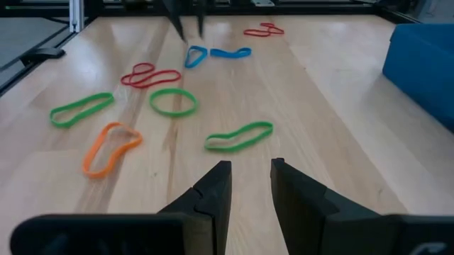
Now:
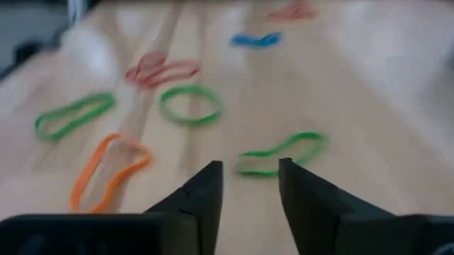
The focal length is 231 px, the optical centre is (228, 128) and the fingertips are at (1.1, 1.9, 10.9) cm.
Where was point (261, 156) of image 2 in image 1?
[225, 138]
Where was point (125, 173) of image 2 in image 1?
[123, 149]
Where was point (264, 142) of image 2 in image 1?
[227, 128]
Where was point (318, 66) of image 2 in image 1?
[279, 74]
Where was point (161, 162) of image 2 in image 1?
[150, 142]
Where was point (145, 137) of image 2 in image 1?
[138, 125]
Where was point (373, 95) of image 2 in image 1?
[318, 96]
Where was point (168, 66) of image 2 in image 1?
[156, 73]
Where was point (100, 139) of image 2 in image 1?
[103, 126]
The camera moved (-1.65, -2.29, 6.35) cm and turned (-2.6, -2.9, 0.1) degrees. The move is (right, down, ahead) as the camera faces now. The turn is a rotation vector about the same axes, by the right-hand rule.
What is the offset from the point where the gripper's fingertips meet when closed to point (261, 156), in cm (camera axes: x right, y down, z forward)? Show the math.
Match in image 1: (225, 138)
Lens distortion: small
Corrected for the turn = (225, 138) rotated by (2.6, 2.9, -0.1) degrees = (237, 128)
Disparity in y = 128 - 156 = -28 px
Pixels from centre = 128 - 128 = 0 px
Depth = (focal length * move down - pixels from centre * move ahead) / disparity = (231 * (-2.29) - 0 * 6.35) / (-28) = (-528.99 - 0) / (-28) = -528.99 / (-28) = 18.9 cm
Right of the camera = (x - centre x) * depth / focal length = (261 - 228) * 18.9 / 231 = 2.7 cm
Down from the camera = (y - centre y) * depth / focal length = (156 - 128) * 18.9 / 231 = 2.3 cm
Offset = (right, down, depth) - fingertips = (2.7, 2.3, 18.9) - (1.1, 1.9, 10.9) = (1.6, 0.4, 8.0) cm
Between the fingers? no
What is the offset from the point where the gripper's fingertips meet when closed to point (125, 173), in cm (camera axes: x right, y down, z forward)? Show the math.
Match in image 1: (123, 149)
Lens distortion: small
Corrected for the turn = (123, 149) rotated by (2.6, 2.9, -0.1) degrees = (137, 138)
Disparity in y = 138 - 173 = -35 px
Pixels from centre = 138 - 128 = 10 px
Depth = (focal length * move down - pixels from centre * move ahead) / disparity = (231 * (-2.29) - 10 * 6.35) / (-35) = (-528.99 - 63.5) / (-35) = -592.49 / (-35) = 16.9 cm
Right of the camera = (x - centre x) * depth / focal length = (125 - 228) * 16.9 / 231 = -7.5 cm
Down from the camera = (y - centre y) * depth / focal length = (173 - 128) * 16.9 / 231 = 3.3 cm
Offset = (right, down, depth) - fingertips = (-7.5, 3.3, 16.9) - (1.1, 1.9, 10.9) = (-8.6, 1.4, 6.0) cm
Between the fingers? no
